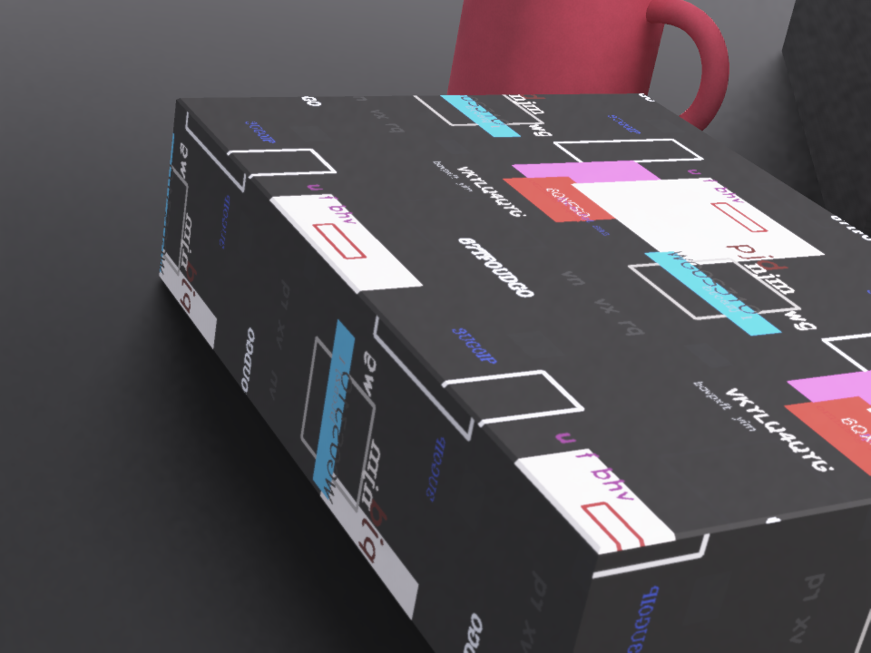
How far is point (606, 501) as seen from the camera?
0.281 meters

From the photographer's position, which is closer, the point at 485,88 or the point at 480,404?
the point at 480,404

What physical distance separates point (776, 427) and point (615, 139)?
0.165 m

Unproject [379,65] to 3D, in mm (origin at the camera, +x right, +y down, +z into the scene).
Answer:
(-24, -113, 673)

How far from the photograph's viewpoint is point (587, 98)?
49.3 cm

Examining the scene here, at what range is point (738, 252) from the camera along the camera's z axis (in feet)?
1.309

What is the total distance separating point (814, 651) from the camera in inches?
12.33

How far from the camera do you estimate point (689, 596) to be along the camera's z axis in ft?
0.935

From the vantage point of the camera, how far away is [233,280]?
15.95 inches

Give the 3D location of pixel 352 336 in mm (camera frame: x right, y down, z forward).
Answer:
(-19, 2, 345)

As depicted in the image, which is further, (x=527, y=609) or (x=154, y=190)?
(x=154, y=190)

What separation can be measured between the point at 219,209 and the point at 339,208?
45mm

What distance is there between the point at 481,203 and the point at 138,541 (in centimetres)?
12.5

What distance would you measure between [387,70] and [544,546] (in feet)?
1.369

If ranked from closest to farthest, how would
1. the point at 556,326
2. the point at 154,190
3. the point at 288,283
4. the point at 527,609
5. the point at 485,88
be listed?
the point at 527,609, the point at 556,326, the point at 288,283, the point at 154,190, the point at 485,88

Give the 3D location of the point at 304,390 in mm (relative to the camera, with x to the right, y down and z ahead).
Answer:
(-31, 15, 371)

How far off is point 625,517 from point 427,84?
0.409 m

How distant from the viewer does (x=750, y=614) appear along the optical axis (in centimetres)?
29.7

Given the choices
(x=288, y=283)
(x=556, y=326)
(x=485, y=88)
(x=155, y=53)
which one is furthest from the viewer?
(x=155, y=53)

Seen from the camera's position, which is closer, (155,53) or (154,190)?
(154,190)

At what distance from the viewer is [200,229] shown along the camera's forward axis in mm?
423

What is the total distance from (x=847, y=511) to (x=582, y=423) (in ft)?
0.174

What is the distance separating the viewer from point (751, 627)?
0.981 feet
